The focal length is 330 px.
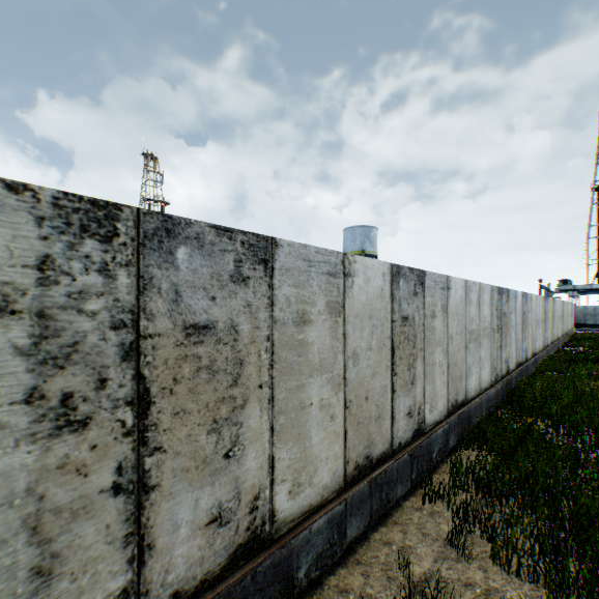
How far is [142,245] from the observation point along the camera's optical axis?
2.33 m

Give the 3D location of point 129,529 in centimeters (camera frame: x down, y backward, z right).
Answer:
(155, -221, -114)

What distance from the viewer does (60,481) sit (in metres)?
1.95

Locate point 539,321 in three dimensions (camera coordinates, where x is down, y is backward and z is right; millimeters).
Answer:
(1171, -16819, 12402)

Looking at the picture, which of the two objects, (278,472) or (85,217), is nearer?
(85,217)

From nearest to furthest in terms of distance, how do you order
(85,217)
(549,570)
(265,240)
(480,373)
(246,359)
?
(85,217) < (246,359) < (265,240) < (549,570) < (480,373)

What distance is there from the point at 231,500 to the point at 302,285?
6.86 ft

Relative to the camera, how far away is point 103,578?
6.85ft

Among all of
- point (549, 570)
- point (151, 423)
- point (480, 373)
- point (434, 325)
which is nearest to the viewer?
point (151, 423)

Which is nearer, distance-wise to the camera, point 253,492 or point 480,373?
point 253,492

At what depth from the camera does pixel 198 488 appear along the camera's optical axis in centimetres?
259

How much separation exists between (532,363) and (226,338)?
653 inches

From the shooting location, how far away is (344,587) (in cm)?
360

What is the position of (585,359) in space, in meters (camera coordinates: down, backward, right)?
(3.13, -16.89, 14.92)

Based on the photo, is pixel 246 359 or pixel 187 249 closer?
pixel 187 249

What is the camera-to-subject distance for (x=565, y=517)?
15.3 ft

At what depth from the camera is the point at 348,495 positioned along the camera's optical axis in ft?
13.2

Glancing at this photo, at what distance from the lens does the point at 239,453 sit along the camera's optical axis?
114 inches

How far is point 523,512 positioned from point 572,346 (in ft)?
88.3

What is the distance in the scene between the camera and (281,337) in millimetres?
3286

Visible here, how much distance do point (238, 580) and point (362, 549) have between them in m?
2.08

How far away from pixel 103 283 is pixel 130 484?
1.35 meters

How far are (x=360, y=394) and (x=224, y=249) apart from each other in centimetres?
266
